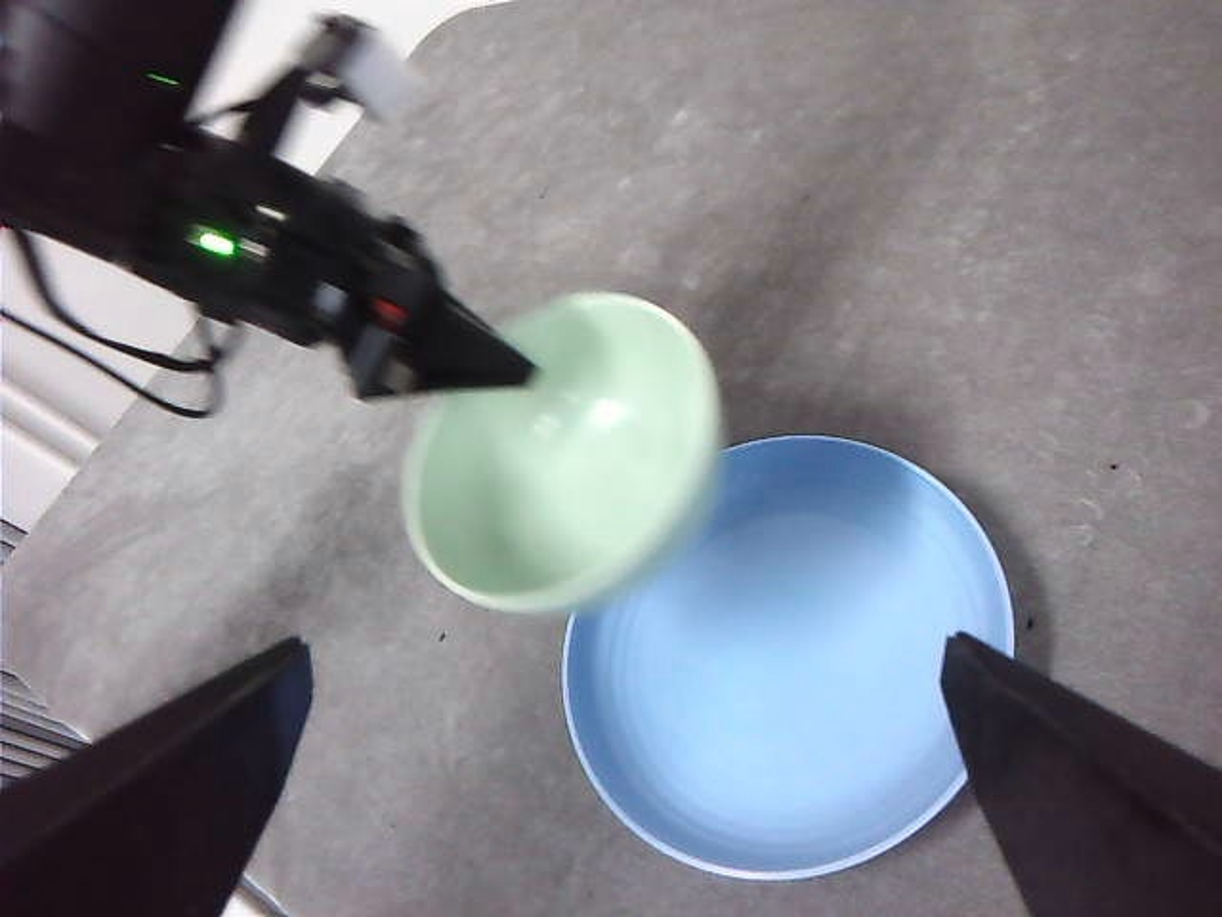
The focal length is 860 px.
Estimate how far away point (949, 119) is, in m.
0.538
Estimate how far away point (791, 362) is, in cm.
48.7
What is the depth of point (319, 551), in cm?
57.2
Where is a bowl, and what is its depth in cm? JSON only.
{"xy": [564, 449], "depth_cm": 40.6}
